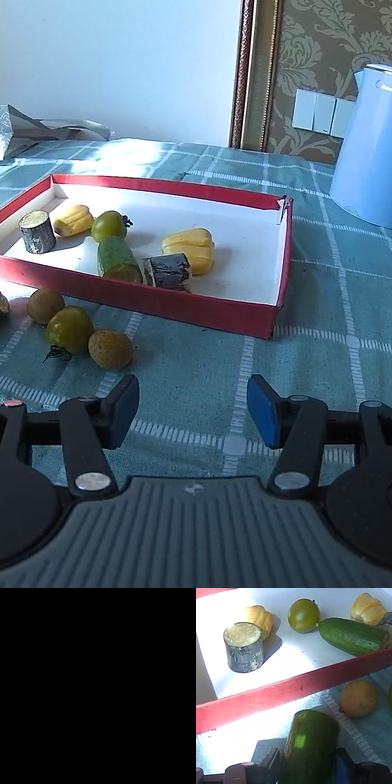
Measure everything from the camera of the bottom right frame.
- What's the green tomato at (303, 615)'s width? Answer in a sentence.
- The real width of the green tomato at (303, 615) is roughly 3.4 cm.
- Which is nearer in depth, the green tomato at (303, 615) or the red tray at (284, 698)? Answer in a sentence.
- The green tomato at (303, 615) and the red tray at (284, 698) differ in depth, and the closer of them is the red tray.
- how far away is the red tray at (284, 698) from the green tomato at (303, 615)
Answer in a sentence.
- The segment joining the green tomato at (303, 615) and the red tray at (284, 698) has a length of 9.7 cm.
